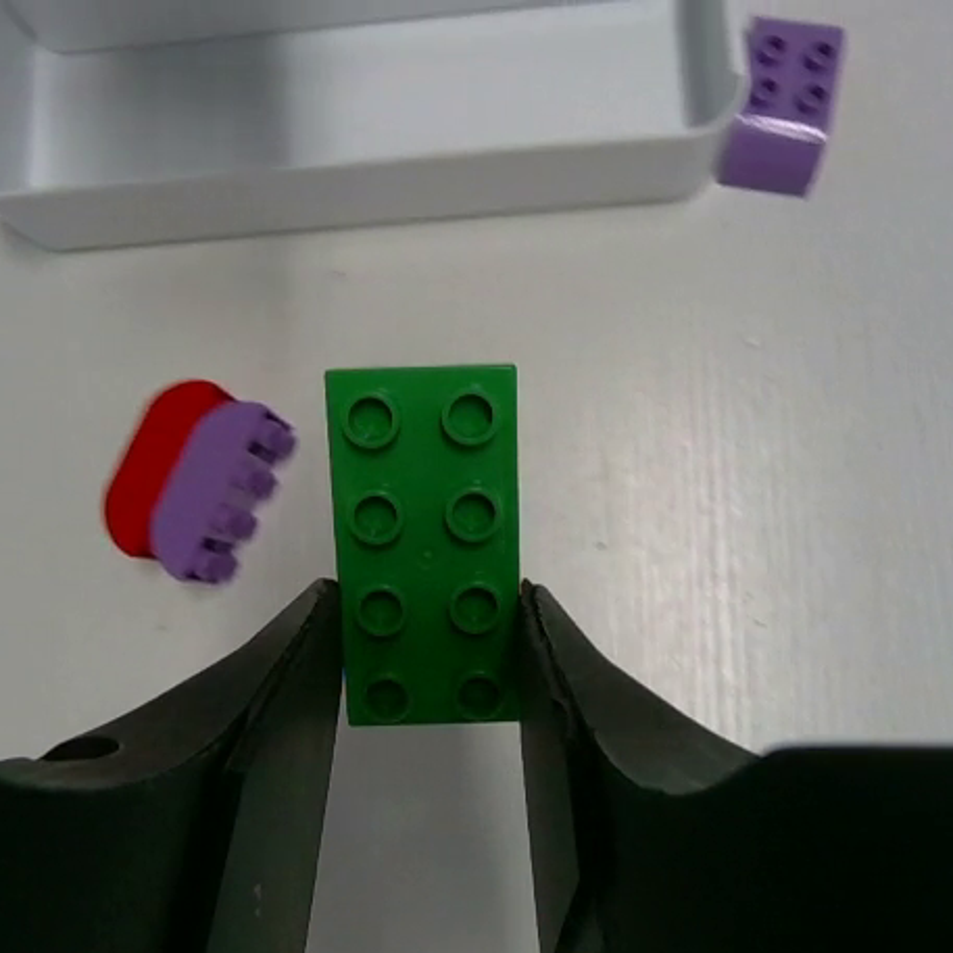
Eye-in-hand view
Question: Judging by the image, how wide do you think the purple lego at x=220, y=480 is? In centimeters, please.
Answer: It's about 3.0 cm across.

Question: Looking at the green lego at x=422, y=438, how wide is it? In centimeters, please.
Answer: Close to 3.0 cm.

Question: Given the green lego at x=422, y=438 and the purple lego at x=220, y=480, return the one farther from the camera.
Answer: Farther: the purple lego

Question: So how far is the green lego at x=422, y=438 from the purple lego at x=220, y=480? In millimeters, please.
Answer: Just about 150 mm.

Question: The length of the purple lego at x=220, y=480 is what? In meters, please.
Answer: Maybe 0.062 m.

